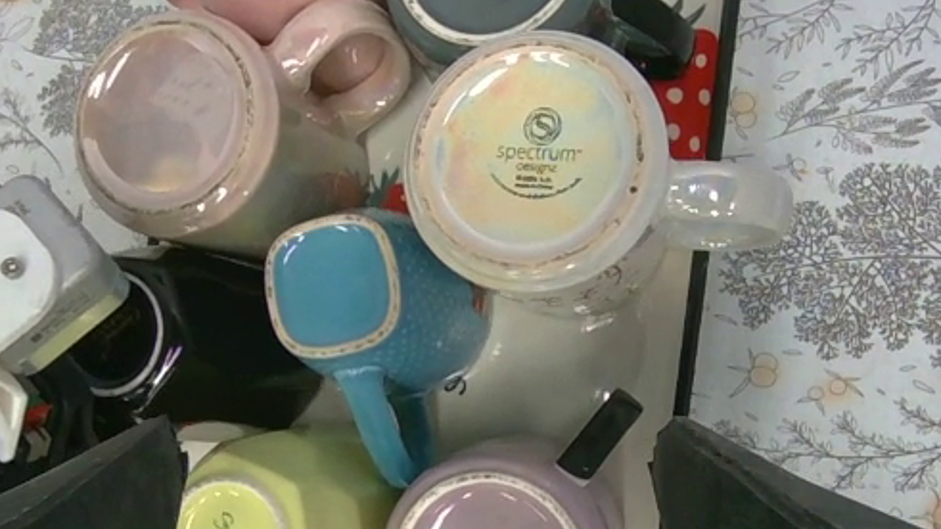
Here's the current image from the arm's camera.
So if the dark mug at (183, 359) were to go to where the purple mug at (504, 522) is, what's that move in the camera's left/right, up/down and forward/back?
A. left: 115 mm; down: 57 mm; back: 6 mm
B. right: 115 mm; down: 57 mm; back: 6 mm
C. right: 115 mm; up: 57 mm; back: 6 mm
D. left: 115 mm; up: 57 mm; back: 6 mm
B
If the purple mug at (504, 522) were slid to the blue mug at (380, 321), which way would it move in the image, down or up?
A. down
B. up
B
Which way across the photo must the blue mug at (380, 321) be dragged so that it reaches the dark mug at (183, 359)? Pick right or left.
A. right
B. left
B
